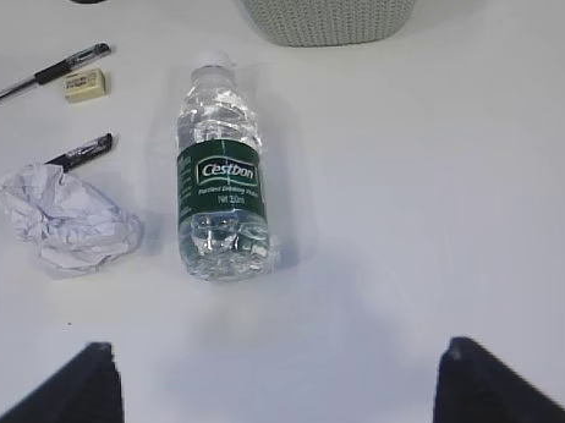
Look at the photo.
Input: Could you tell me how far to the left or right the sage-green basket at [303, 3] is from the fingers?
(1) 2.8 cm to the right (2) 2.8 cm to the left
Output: 1
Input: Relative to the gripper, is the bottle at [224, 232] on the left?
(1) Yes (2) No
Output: 1
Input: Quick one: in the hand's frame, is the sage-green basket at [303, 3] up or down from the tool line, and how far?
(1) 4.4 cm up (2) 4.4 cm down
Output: 1
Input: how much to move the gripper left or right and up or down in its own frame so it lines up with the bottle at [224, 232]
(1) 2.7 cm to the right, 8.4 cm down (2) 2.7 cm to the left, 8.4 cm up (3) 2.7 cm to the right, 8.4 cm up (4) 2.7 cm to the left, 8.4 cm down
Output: 4
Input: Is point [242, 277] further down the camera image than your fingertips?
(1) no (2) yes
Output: 1
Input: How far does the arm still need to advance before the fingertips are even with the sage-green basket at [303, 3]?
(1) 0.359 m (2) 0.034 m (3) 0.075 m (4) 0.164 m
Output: 1
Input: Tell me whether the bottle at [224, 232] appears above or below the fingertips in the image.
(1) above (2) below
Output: 1
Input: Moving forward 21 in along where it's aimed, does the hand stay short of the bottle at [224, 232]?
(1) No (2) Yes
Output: 1
